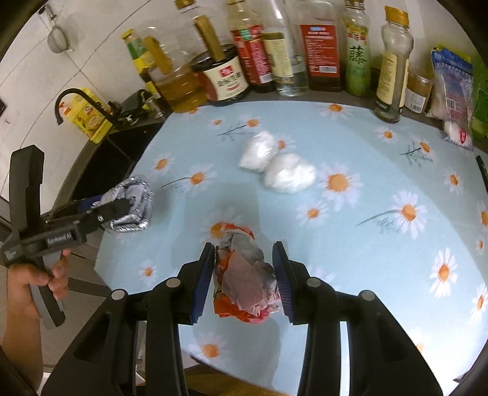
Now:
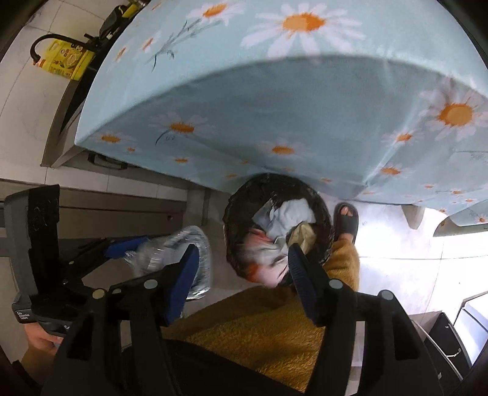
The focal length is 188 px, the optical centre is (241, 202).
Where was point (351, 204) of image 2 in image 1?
hidden
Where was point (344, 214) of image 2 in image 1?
hidden
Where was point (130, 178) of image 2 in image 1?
hidden
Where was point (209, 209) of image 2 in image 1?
hidden
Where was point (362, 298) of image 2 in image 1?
on the gripper
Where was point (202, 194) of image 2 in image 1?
hidden
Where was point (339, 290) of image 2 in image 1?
on the gripper
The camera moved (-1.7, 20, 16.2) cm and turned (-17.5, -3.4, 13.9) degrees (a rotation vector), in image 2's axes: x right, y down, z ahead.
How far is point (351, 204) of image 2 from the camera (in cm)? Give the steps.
Same point in image 1: hidden, so can't triangulate
Depth by eye ≈ 77.5 cm
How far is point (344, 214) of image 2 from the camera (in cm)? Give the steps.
Same point in image 1: hidden, so can't triangulate
Depth by eye ≈ 77.1 cm
